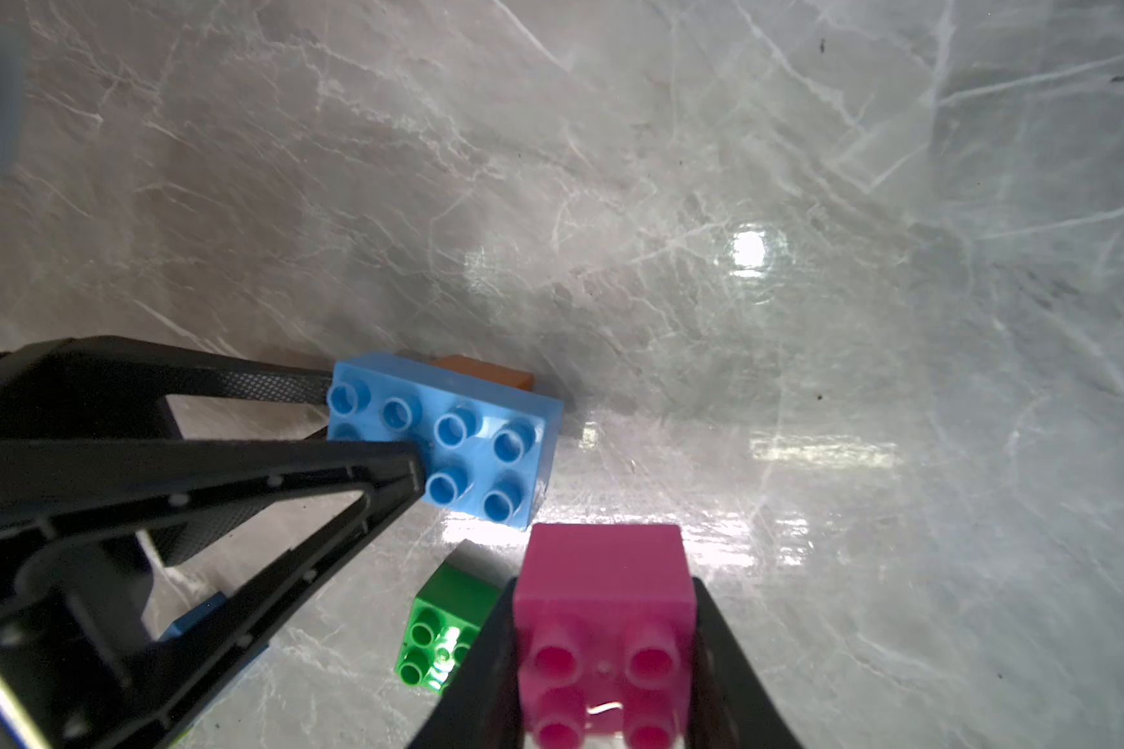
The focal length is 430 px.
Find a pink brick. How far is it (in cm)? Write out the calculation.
Position in the image: (604, 602)
Edge pixels: (517, 636), (693, 636)
Span in pixels = 693 - 517 = 176 px
True span ~ 3.1 cm
Depth = focal length * true span / span in pixels = 430 * 3.1 / 176 = 7.6 cm
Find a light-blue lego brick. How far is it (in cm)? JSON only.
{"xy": [484, 430], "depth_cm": 11.9}
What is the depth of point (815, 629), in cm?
15.1
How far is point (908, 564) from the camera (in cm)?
14.4
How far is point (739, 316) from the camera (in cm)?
14.2
